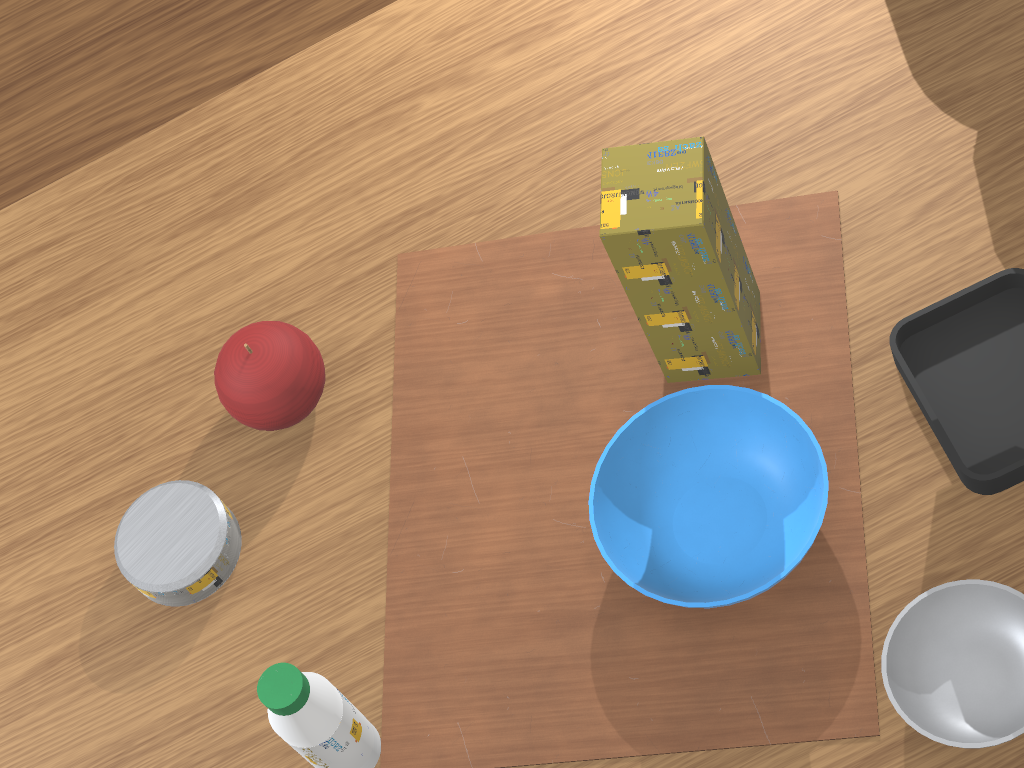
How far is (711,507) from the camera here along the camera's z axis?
4.810ft

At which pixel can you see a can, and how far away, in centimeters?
(178, 543), 153.3 centimeters

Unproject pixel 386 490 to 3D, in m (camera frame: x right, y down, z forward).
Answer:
(-0.088, 0.075, 1.547)

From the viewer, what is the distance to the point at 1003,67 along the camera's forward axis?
5.144 feet

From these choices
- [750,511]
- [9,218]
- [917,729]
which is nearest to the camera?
[917,729]

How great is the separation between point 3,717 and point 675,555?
488mm

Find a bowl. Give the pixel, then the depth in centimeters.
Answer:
(708, 496), 147.1 centimeters

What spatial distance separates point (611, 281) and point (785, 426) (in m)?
0.20

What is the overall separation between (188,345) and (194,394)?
0.04m

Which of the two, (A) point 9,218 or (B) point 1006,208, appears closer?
(B) point 1006,208

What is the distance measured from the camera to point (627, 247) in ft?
4.48

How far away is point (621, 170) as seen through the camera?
1.37m

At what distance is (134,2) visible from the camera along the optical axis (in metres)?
2.85

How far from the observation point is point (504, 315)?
62.41 inches

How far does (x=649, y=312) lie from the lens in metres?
1.44

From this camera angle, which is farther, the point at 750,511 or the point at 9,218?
the point at 9,218

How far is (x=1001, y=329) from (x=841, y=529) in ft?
0.57

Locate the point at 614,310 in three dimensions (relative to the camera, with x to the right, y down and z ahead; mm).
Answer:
(72, -52, 1562)

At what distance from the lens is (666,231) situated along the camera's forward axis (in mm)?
1346
